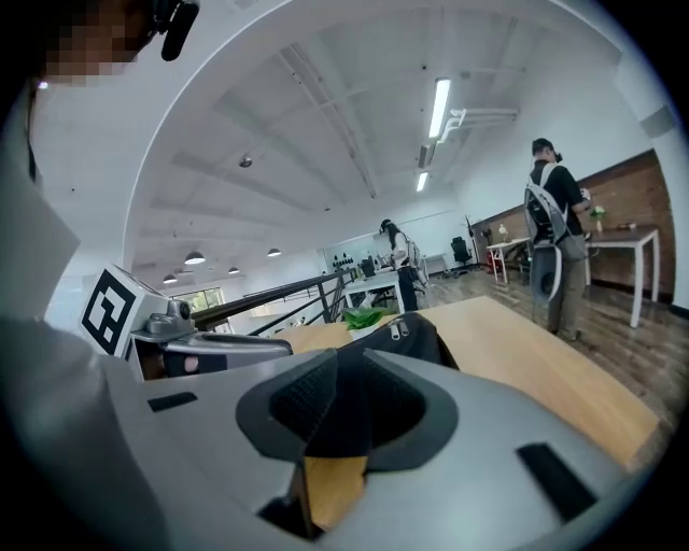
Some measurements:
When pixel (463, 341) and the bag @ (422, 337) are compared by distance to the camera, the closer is the bag @ (422, 337).
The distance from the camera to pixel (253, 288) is 6.20 m.
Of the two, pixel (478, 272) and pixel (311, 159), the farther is pixel (478, 272).
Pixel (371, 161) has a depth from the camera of 3.63 m.
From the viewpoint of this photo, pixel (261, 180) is 3.41 m away.
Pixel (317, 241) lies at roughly 6.11 m from the camera.
